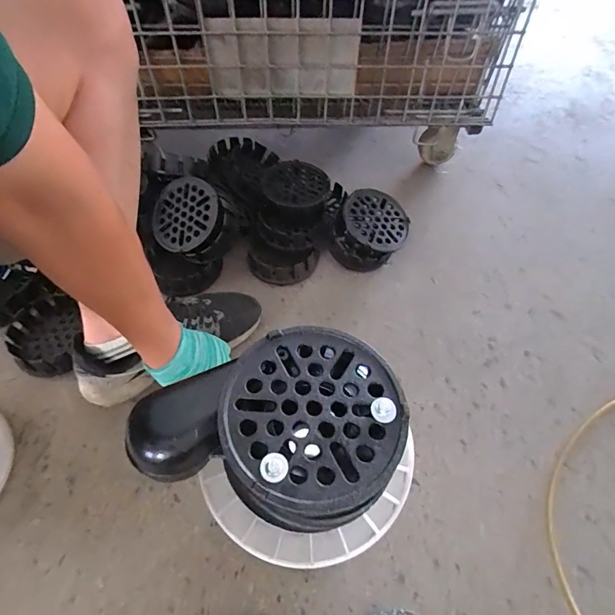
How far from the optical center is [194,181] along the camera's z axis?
0.713m

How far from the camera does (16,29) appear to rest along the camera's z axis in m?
0.311

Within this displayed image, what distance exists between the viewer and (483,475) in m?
0.566

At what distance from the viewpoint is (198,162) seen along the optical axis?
2.683 ft

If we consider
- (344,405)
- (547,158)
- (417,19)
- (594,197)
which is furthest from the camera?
(547,158)

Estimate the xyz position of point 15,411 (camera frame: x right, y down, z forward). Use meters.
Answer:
(-0.438, 0.156, 0.610)

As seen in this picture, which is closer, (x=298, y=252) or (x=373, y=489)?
(x=373, y=489)

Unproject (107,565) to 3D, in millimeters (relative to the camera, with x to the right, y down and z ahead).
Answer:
(-245, 317, 500)

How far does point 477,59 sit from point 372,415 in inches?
26.32

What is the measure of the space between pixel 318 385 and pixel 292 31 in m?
0.588

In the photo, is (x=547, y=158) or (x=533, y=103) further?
(x=533, y=103)

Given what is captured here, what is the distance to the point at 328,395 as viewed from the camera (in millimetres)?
303

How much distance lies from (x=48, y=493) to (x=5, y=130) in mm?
494

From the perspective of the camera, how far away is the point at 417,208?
2.815 ft

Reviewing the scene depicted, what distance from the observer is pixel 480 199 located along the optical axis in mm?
888

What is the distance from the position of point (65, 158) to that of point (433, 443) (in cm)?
55.4

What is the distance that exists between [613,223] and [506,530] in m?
0.663

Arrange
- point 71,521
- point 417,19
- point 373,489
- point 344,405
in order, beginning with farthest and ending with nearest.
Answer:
point 417,19 > point 71,521 > point 344,405 > point 373,489

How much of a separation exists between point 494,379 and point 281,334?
46.1 centimetres

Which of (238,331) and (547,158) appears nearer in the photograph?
(238,331)

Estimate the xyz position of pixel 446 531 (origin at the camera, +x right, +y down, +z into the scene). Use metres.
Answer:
(0.182, 0.294, 0.534)

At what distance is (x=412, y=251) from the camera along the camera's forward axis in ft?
2.619

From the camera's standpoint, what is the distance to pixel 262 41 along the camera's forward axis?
2.109ft
